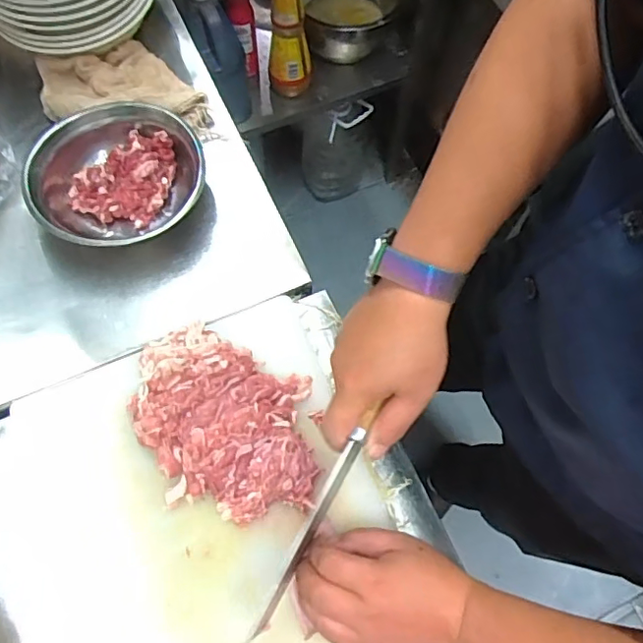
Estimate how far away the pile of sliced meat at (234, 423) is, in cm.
49.6
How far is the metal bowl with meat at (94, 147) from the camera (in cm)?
58.4
